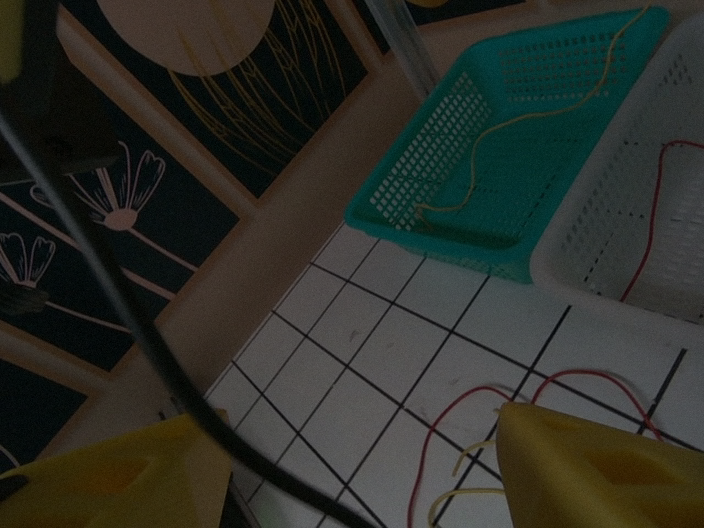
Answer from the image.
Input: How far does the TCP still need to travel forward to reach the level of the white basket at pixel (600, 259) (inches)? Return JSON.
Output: {"answer_in": 11.6}
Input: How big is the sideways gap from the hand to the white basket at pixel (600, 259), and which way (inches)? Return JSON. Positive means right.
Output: {"right_in": 8.9}
